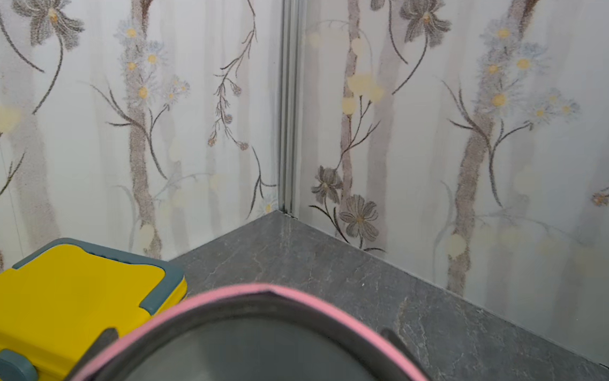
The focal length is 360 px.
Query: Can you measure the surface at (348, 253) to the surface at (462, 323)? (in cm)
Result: 22.2 cm
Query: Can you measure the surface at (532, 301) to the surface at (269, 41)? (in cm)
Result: 68.6 cm
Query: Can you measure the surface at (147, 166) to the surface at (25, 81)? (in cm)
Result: 23.9 cm
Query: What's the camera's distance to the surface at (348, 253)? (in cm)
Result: 77.7 cm
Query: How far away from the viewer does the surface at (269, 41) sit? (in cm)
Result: 79.5 cm
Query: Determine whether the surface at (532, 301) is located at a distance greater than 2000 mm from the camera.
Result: no
